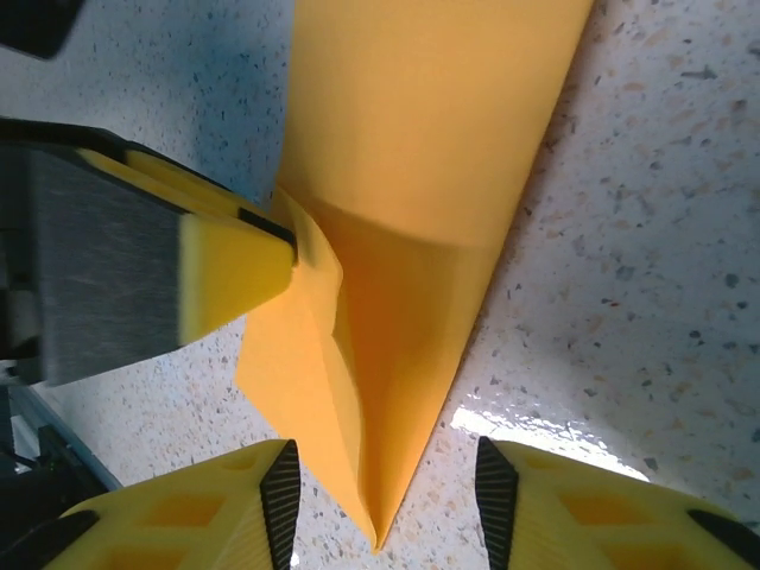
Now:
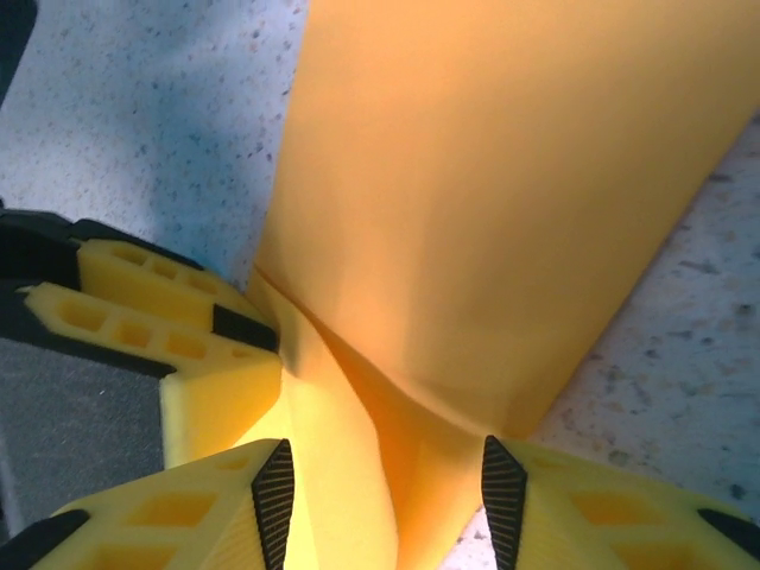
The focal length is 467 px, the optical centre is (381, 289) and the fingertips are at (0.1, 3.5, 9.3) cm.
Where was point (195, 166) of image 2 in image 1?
[242, 83]
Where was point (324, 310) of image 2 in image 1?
[340, 195]
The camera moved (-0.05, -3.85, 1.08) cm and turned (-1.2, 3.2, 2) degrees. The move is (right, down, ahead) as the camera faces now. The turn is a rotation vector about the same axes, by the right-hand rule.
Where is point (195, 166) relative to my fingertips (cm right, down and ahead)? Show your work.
Match in image 1: (242, 83)
Lens distortion: small
Without the rotation = (242, 83) rotated by (1.2, -3.2, -2) degrees = (204, 73)
Shift in y = 73 - 166 = -93 px
Pixels from centre = 73 - 289 = -216 px
Depth = (focal length · move down - pixels from centre · move ahead) / shift = (467 · (-3.85) - (-216) · 1.08) / (-93) = (-1797.95 - (-233.28)) / (-93) = -1564.67 / (-93) = 16.8 cm
Right of the camera = (x - centre x) · depth / focal length = (195 - 381) · 16.8 / 467 = -6.7 cm
Down from the camera = (y - centre y) · depth / focal length = (166 - 289) · 16.8 / 467 = -4.4 cm
Offset = (right, down, depth) - fingertips = (-6.7, -4.4, 16.8) - (0.1, 3.5, 9.3) = (-6.8, -7.9, 7.5) cm
Would closing now pinch that exact spot? no
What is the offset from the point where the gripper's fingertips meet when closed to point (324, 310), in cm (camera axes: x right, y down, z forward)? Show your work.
Match in image 1: (340, 195)
Lens distortion: small
Without the rotation = (340, 195) rotated by (1.2, -3.2, -2) degrees = (310, 186)
Shift in y = 186 - 310 = -124 px
Pixels from centre = 186 - 289 = -103 px
Depth = (focal length · move down - pixels from centre · move ahead) / shift = (467 · (-3.85) - (-103) · 1.08) / (-124) = (-1797.95 - (-111.24)) / (-124) = -1686.71 / (-124) = 13.6 cm
Right of the camera = (x - centre x) · depth / focal length = (324 - 381) · 13.6 / 467 = -1.7 cm
Down from the camera = (y - centre y) · depth / focal length = (310 - 289) · 13.6 / 467 = 0.6 cm
Offset = (right, down, depth) - fingertips = (-1.7, 0.6, 13.6) - (0.1, 3.5, 9.3) = (-1.8, -2.9, 4.3) cm
Would closing now pinch that exact spot? no
